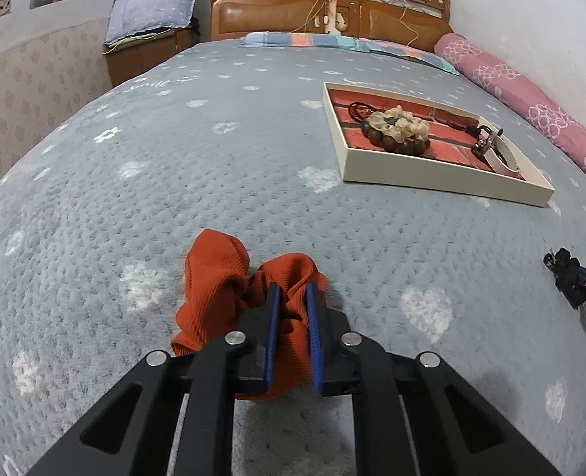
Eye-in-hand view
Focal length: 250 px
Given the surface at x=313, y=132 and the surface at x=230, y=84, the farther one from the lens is the surface at x=230, y=84.
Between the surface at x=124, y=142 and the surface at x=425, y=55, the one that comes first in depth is the surface at x=124, y=142.
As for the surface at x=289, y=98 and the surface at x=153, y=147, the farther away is the surface at x=289, y=98.
